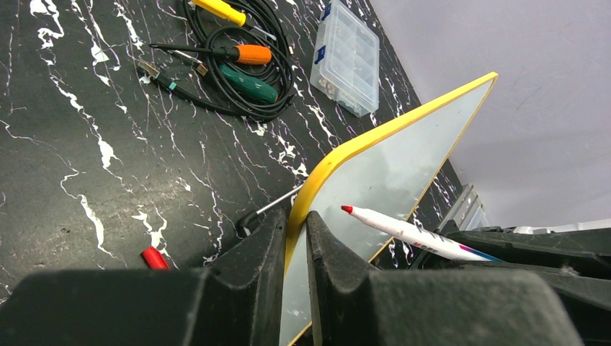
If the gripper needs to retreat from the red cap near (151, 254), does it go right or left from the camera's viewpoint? right
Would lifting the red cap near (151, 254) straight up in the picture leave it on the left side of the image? yes
